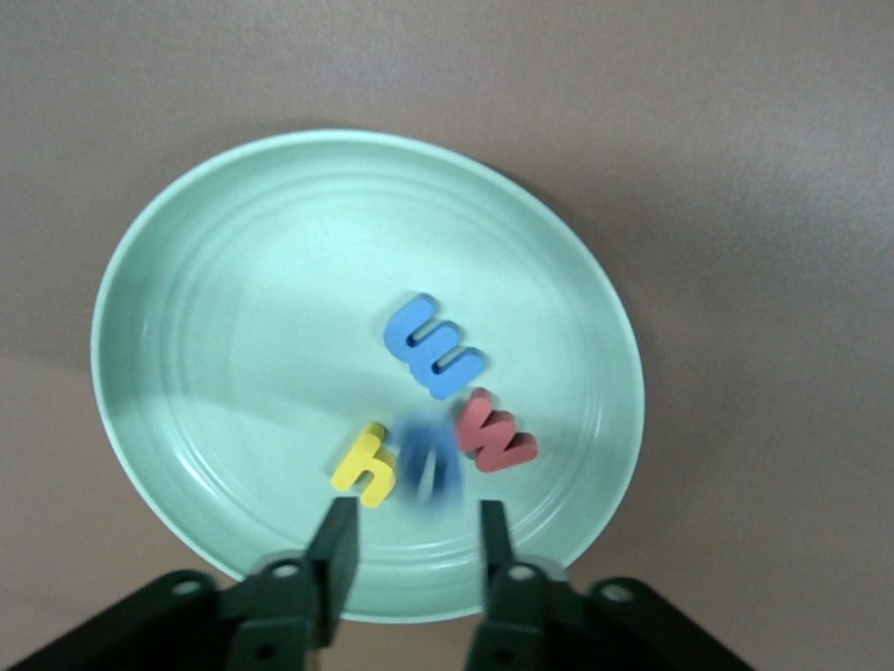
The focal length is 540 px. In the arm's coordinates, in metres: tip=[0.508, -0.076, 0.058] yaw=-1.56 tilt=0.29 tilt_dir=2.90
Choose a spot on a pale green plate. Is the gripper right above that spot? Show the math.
Pale green plate: pixel (210, 280)
Going straight down, the gripper lands at: (436, 439)
Error right in the image ≈ -0.082 m
Error up in the image ≈ 0.068 m
Image right, in the arm's axes = (cos(yaw), sin(yaw)) = (cos(-1.56), sin(-1.56)) = (0.011, -1.000)
Image up, in the arm's axes = (-sin(yaw), cos(yaw)) = (1.000, 0.011)
Move = error right * image right + error up * image up = -0.082 * (0.011, -1.000) + 0.068 * (1.000, 0.011) = (0.067, 0.083) m
New position = tip + move = (0.508, -0.076) + (0.067, 0.083) = (0.575, 0.007) m
Distance to move = sqrt(0.067^2 + 0.083^2) = 0.107 m
Lined up (within 0.02 m)? 0.107 >= 0.02, so no
